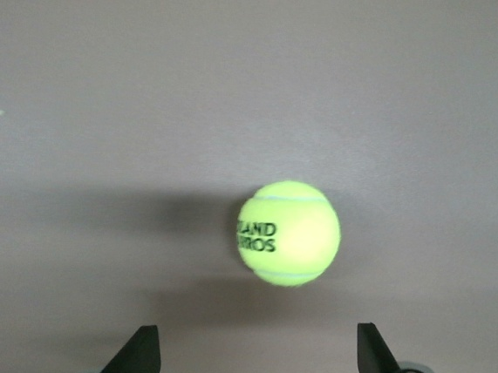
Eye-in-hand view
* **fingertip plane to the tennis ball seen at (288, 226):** 0.04 m
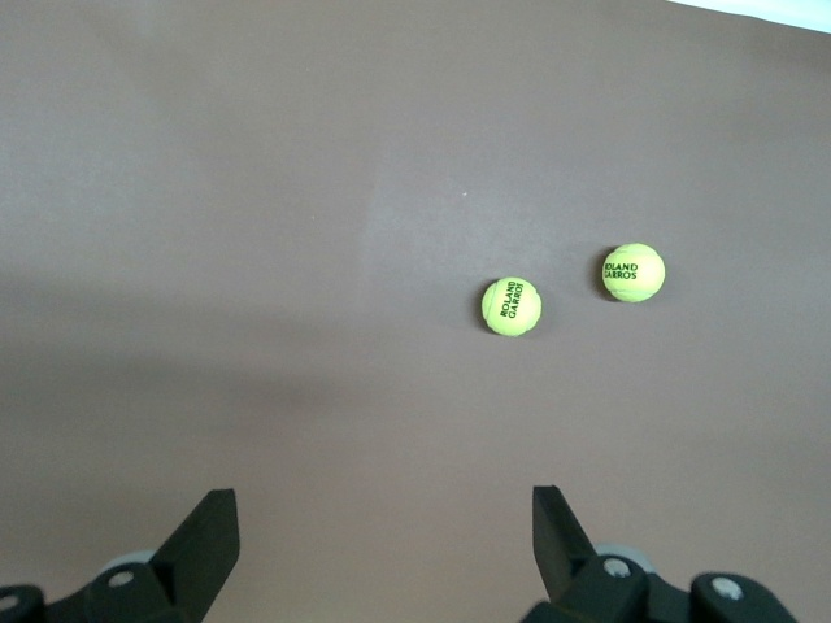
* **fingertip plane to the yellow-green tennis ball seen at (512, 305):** 0.40 m
